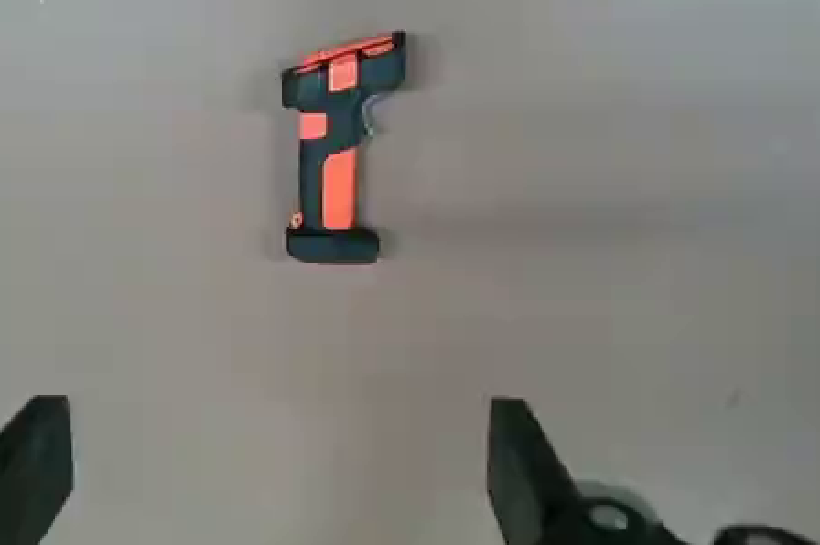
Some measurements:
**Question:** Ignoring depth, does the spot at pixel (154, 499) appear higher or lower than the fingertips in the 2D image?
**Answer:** lower

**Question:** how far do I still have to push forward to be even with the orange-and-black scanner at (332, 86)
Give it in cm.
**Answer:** 43.4

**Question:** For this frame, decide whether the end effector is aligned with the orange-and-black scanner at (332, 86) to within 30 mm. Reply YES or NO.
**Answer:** NO

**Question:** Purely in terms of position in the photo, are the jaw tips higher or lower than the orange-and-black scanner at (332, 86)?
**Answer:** lower

